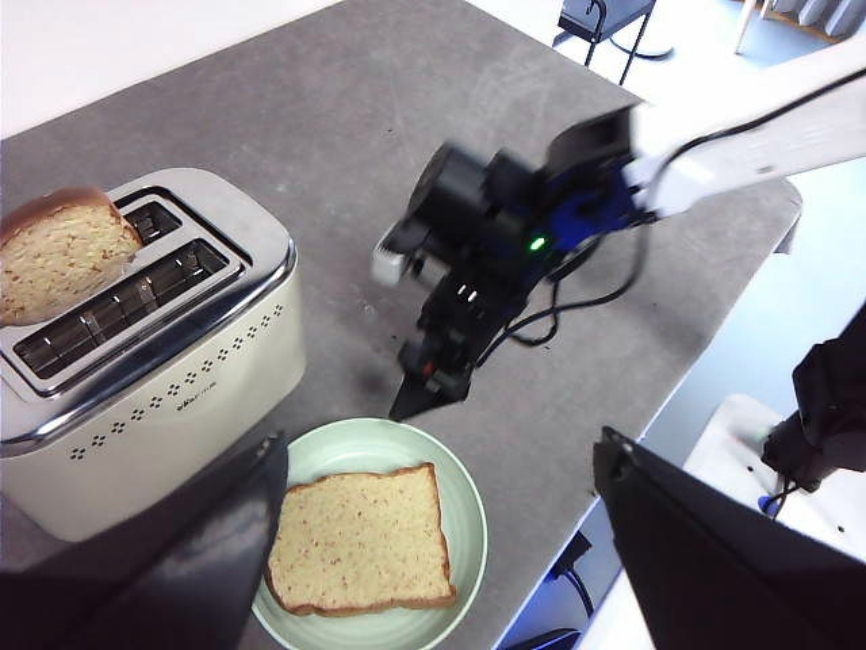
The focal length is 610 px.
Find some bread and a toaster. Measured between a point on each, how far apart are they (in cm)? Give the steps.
Bread: pixel (359, 547), depth: about 49.3 cm
Toaster: pixel (130, 389), depth: about 37.9 cm
Difference in the image plane: about 18.6 cm
Depth difference = 49.3 - 37.9 = 11.4 cm
Straight-line distance = sqrt(difference in the image plane^2 + depth difference^2) = sqrt(18.6^2 + 11.4^2) = 21.8 cm
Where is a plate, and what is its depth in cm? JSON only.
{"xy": [366, 443], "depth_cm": 55.5}
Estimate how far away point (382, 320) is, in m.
0.653
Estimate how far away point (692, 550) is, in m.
0.092
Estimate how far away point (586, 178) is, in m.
0.365
